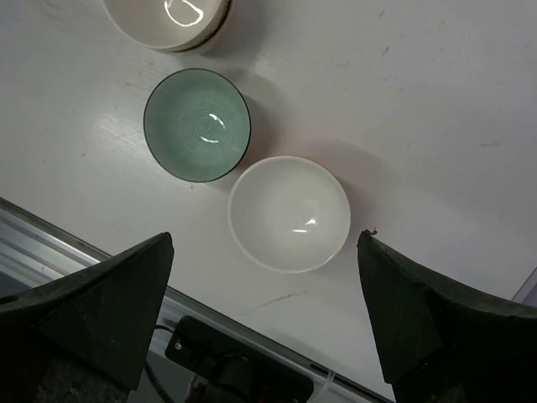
Sideways adjustment for the teal bowl located at (x=197, y=124)? It's 8.3 cm left.
Tell me how much farther the gripper must advance to line up with the teal bowl located at (x=197, y=124). About 21.8 cm.
